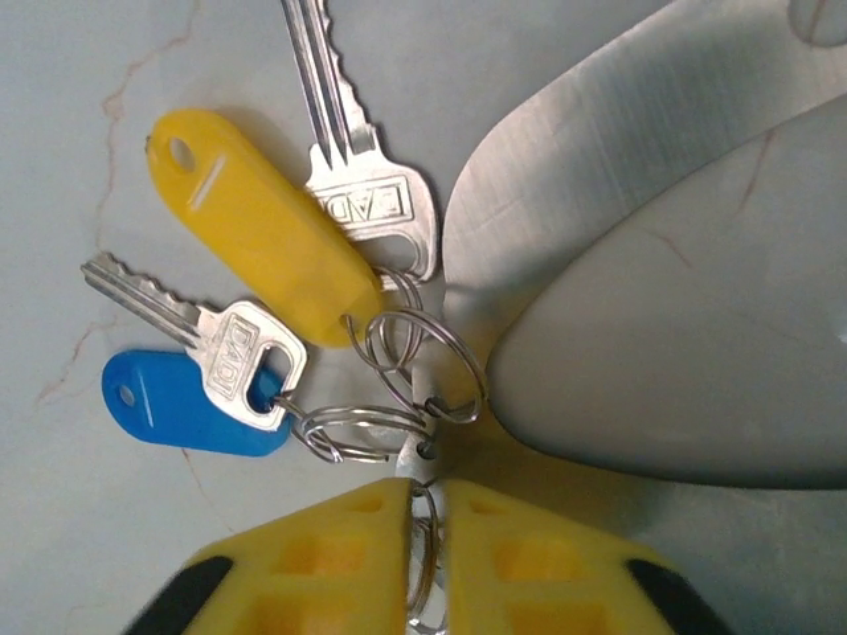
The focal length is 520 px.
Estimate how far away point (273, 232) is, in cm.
8.5
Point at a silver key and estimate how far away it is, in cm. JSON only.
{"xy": [228, 343], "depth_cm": 10.1}
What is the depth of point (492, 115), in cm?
7.2
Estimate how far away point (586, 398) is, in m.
0.084
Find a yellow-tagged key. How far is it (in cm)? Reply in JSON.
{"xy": [262, 225], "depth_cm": 8.5}
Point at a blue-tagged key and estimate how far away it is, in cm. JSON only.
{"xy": [154, 396], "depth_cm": 11.2}
